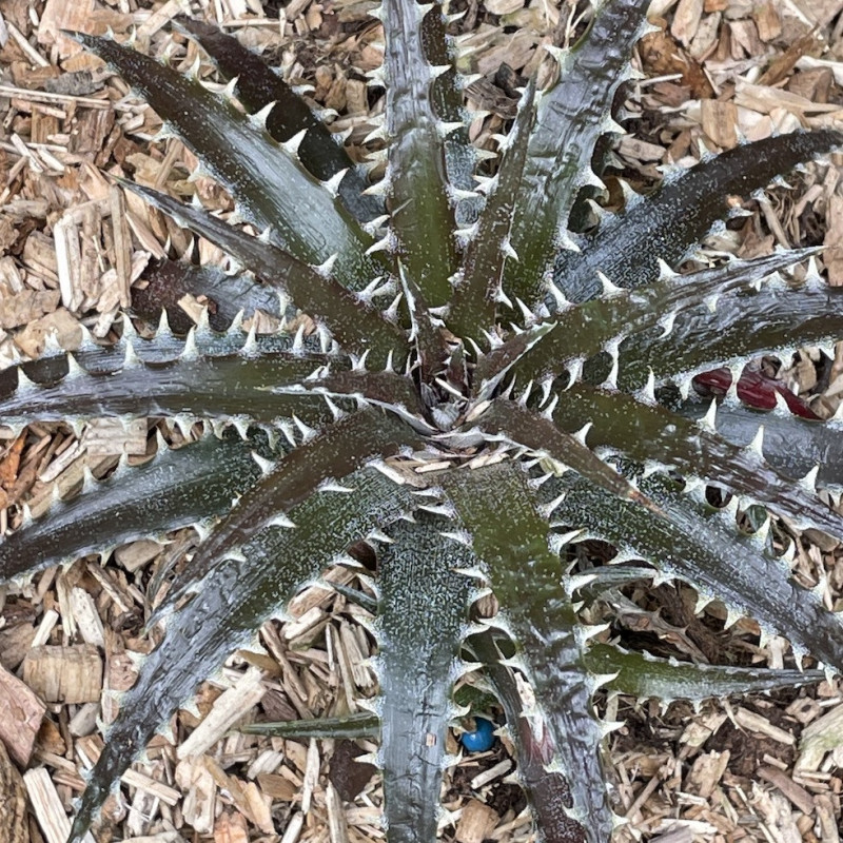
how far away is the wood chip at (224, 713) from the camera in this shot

Looks like 546 mm.

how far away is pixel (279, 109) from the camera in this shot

Looks like 523 mm.

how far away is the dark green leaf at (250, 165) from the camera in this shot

Looks like 481 mm.

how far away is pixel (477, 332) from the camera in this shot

Looks like 464 mm.

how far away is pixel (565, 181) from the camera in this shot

Looks like 476 mm.

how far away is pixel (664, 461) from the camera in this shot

Looks like 435 mm.

